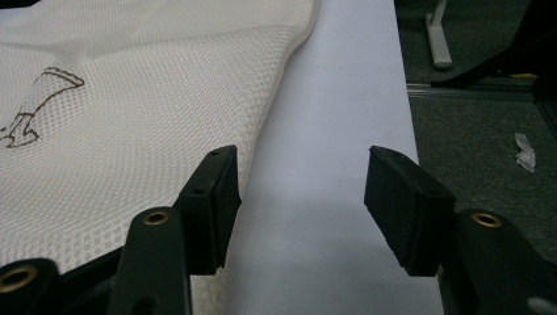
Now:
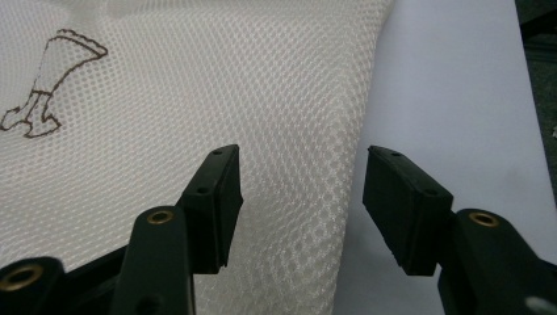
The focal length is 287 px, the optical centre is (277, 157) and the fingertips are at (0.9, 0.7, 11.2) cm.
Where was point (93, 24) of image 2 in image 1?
[74, 63]
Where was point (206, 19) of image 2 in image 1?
[161, 51]
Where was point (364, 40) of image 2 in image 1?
[270, 52]
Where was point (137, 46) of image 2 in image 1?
[108, 76]
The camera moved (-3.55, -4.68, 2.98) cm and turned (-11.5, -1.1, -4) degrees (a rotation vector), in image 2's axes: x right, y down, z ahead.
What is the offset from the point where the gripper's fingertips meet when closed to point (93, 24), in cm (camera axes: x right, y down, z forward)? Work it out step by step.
Same point in image 1: (74, 63)
Lens distortion: small
Corrected for the turn = (74, 63) rotated by (11.5, 1.1, 4) degrees = (73, -20)
Parallax in y = -20 - 24 = -44 px
Pixels from centre = -20 - 157 = -177 px
Depth = (focal length * move down - pixels from centre * move ahead) / parallax = (287 * (-4.68) - (-177) * 2.98) / (-44) = (-1343.16 - (-527.46)) / (-44) = -815.7 / (-44) = 18.5 cm
Right of the camera ~ -12.0 cm
Down from the camera ~ -8.7 cm
From the fingertips = (right, down, depth) - fingertips = (-12.0, -8.7, 18.5) - (0.9, 0.7, 11.2) = (-12.9, -9.4, 7.3) cm
Between the fingers? no
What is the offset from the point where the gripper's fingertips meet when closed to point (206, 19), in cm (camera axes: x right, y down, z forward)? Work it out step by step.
Same point in image 1: (161, 51)
Lens distortion: small
Corrected for the turn = (161, 51) rotated by (11.5, 1.1, 4) degrees = (166, -28)
Parallax in y = -28 - 19 = -47 px
Pixels from centre = -28 - 157 = -185 px
Depth = (focal length * move down - pixels from centre * move ahead) / parallax = (287 * (-4.68) - (-185) * 2.98) / (-47) = (-1343.16 - (-551.3)) / (-47) = -791.86 / (-47) = 16.8 cm
Right of the camera = (x - centre x) * depth / focal length = (206 - 277) * 16.8 / 287 = -4.2 cm
Down from the camera = (y - centre y) * depth / focal length = (19 - 157) * 16.8 / 287 = -8.1 cm
From the fingertips = (right, down, depth) - fingertips = (-4.2, -8.1, 16.8) - (0.9, 0.7, 11.2) = (-5.1, -8.8, 5.6) cm
Between the fingers? no
